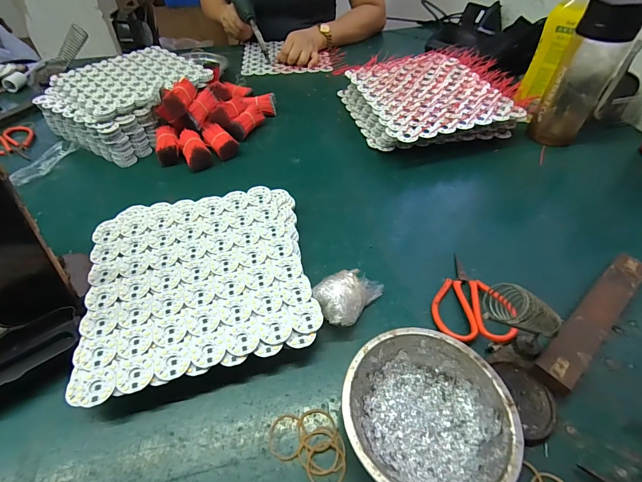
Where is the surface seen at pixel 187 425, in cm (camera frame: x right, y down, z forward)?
(-11.5, 15.8, 29.0)

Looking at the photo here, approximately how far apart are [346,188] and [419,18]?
0.74 meters

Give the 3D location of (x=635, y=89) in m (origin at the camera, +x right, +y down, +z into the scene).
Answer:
(0.515, -0.250, 0.579)

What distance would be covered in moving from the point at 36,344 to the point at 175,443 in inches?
7.22

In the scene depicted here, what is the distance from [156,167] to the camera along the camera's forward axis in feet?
1.75

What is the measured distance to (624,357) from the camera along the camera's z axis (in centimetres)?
33.5

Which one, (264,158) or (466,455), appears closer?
(466,455)

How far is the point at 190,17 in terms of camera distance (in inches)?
77.42

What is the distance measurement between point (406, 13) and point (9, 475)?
116.4 cm

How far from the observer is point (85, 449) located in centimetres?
27.6

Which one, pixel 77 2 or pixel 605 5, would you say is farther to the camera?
pixel 77 2

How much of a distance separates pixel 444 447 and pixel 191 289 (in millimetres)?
264

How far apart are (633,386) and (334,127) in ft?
1.67

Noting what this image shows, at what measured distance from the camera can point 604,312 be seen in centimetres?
34.1

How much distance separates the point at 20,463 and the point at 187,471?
0.14 m

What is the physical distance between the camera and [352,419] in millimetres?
260

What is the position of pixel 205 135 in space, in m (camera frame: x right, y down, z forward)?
(-0.189, -0.171, 0.543)

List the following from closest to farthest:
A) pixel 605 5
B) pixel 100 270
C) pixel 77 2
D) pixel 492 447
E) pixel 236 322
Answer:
pixel 492 447
pixel 236 322
pixel 100 270
pixel 605 5
pixel 77 2

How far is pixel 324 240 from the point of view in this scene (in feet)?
1.42

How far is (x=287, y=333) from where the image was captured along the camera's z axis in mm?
313

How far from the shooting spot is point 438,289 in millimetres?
379

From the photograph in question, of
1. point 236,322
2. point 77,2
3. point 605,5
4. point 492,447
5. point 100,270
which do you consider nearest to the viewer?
point 492,447

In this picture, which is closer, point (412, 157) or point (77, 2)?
point (412, 157)
